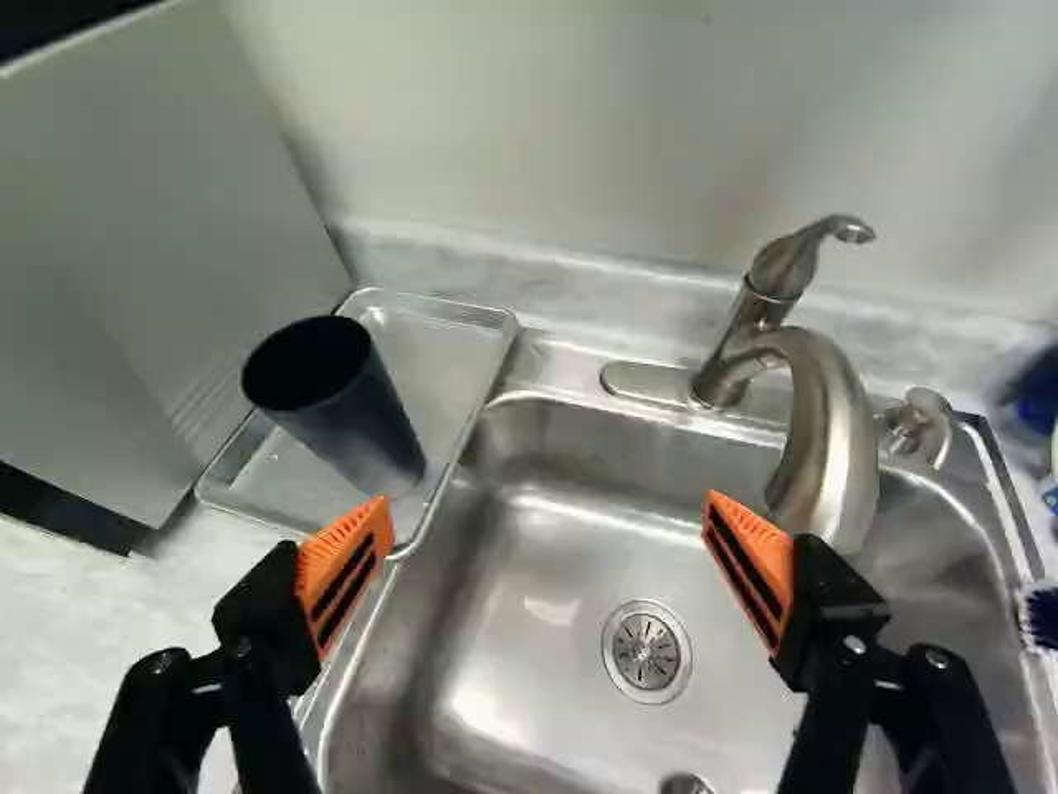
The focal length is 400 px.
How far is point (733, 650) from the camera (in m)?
0.503
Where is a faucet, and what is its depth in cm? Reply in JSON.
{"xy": [820, 492], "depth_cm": 19.9}
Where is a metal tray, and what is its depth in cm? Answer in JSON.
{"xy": [442, 348], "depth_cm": 50.9}
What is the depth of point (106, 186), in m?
0.259
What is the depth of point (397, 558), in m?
0.335
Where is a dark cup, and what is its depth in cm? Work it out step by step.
Location: (318, 376)
Edges: (272, 336), (424, 458)
Size in pixels = sqrt((424 - 272)**2 + (458 - 336)**2) = 195 px
Physical size ~ 16.3 cm
Distance from the camera = focal length * physical size / size in pixels = 400 * 16.3 / 195 = 33.4 cm
